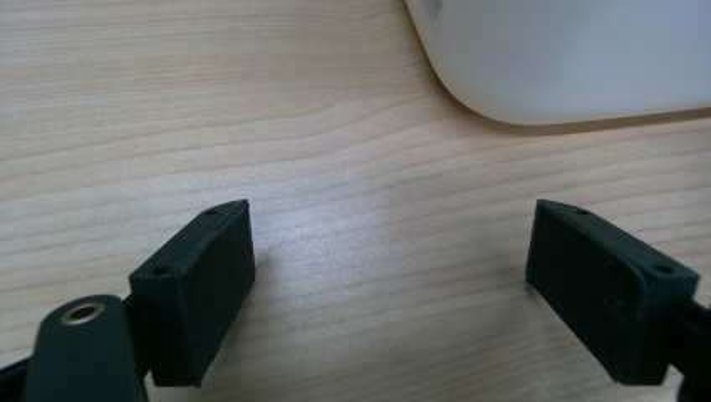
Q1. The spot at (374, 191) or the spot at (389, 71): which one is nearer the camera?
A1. spot at (374, 191)

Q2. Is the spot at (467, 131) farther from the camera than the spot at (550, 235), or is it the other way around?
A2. spot at (467, 131)

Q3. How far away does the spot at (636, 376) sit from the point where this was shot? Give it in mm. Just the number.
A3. 63

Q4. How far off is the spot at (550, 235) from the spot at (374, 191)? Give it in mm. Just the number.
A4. 52

